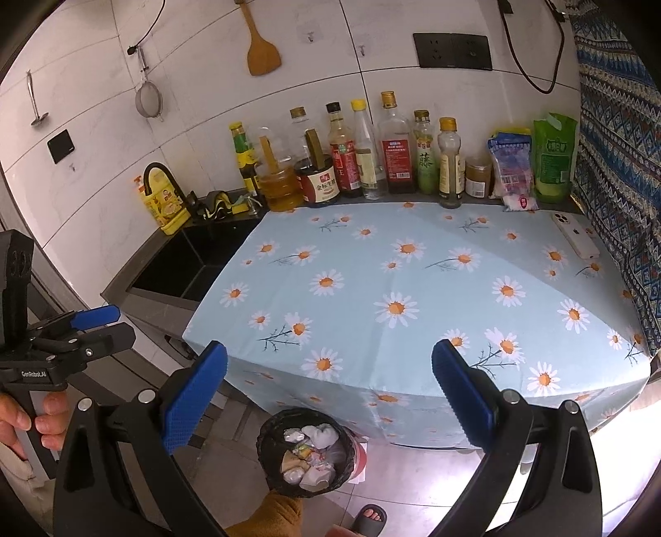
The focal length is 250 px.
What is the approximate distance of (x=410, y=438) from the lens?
47.8 cm

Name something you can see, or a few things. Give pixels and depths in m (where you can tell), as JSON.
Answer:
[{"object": "bin", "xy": [265, 438], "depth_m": 0.556}, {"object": "white phone", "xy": [576, 236]}]

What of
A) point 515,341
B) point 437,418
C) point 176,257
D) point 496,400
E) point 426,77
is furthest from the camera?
point 176,257

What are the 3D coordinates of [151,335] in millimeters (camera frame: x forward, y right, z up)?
(779, -670, -233)

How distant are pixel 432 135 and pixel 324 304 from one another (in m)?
0.436

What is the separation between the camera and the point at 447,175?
453mm

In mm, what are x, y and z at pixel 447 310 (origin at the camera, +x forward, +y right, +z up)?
(333, 172, -53)

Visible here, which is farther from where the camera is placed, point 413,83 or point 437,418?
point 413,83

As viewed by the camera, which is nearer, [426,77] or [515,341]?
[515,341]

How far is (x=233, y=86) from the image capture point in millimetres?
530

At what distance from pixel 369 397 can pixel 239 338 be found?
0.743 feet

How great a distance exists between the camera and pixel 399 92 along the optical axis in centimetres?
45.1

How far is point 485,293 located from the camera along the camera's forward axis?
0.333 meters

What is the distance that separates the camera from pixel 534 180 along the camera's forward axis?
0.414 metres

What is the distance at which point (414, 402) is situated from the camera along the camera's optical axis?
28.7 cm

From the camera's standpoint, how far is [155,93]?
54.1 centimetres

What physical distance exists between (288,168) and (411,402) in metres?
0.579

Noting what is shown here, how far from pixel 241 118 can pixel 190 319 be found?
561 mm
